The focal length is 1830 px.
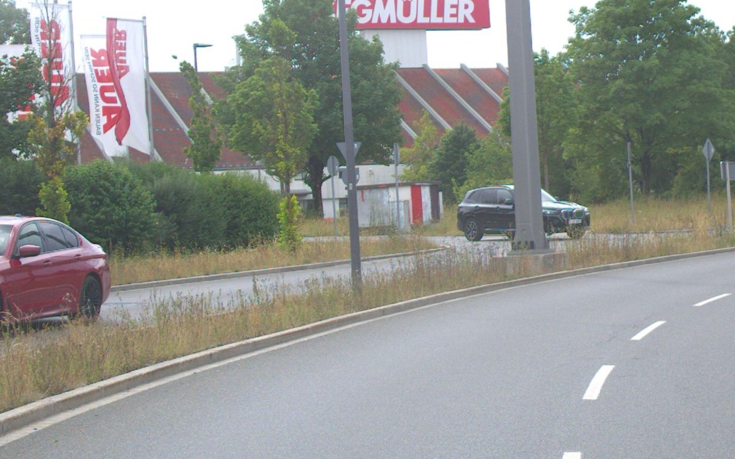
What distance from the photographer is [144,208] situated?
4755 centimetres

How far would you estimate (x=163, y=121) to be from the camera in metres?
56.1

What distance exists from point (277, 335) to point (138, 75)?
36.3 metres

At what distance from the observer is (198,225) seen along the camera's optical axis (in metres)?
50.4

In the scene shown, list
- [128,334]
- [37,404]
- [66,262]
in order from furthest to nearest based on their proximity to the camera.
[66,262], [128,334], [37,404]

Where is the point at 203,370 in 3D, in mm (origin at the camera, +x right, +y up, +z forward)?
(-1505, -1286, 16834)

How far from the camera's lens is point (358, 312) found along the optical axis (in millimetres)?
23429

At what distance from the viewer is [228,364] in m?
17.5

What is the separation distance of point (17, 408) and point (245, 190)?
129ft

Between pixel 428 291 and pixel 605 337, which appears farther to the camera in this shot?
pixel 428 291

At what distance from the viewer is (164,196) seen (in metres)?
48.2

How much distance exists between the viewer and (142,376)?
15380 mm

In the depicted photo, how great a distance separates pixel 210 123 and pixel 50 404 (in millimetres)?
44988

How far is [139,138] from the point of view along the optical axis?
2189 inches

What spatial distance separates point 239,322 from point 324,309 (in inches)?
143

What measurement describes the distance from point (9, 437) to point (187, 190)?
37912 millimetres

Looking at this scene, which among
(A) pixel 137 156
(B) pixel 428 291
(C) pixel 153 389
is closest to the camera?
(C) pixel 153 389

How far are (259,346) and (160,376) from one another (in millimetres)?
3062

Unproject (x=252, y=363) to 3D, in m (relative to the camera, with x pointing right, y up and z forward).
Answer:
(-1.09, -1.27, 17.47)

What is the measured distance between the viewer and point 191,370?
16.4 meters

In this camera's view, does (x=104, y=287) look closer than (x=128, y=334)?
No

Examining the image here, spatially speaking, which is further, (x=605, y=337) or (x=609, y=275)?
(x=609, y=275)

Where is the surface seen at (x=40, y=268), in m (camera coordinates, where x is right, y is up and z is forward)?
(-4.02, -0.47, 22.65)
